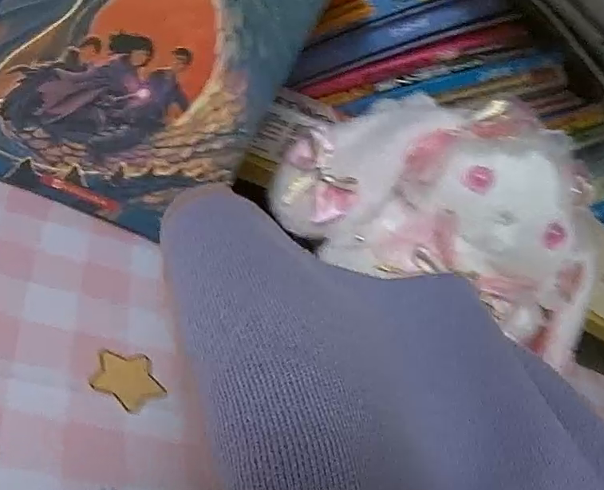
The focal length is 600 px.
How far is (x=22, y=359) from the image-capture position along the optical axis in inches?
9.09

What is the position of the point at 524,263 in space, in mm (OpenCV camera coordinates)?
(139, 8, 357)

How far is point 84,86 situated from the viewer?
0.301 m

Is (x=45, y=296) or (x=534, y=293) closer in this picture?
(x=45, y=296)

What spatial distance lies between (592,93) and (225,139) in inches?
13.55

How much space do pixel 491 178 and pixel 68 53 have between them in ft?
0.826

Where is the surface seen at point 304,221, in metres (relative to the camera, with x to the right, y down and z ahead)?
(0.001, -0.015, 0.381)

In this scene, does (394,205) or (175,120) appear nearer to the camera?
(175,120)

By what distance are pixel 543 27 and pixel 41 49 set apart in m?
0.354

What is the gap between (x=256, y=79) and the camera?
1.016ft

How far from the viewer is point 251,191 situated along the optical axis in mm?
414

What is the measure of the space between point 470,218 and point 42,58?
10.37 inches

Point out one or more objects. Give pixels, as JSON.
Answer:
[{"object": "folded lavender knit garment", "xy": [343, 410]}]

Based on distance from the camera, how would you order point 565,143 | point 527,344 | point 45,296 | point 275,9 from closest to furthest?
point 45,296 → point 275,9 → point 565,143 → point 527,344

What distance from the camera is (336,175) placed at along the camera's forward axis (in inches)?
14.67

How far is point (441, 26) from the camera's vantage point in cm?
42.6

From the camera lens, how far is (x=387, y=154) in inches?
14.40

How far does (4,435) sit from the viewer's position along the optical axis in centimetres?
19.9
